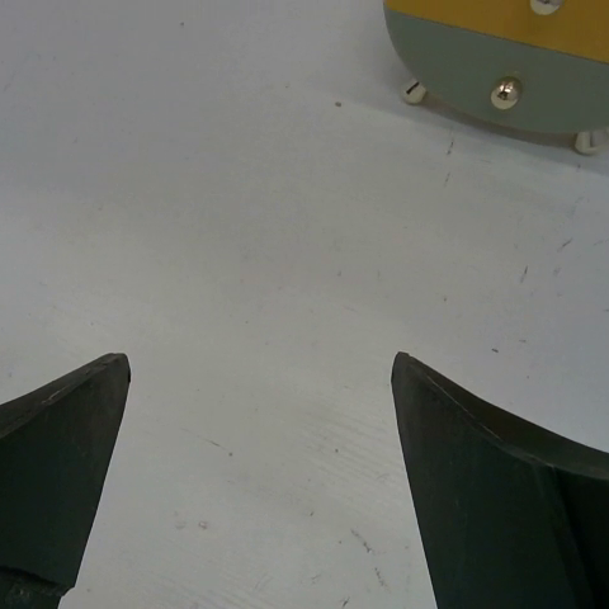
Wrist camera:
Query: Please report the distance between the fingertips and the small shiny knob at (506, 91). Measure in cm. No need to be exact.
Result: 34
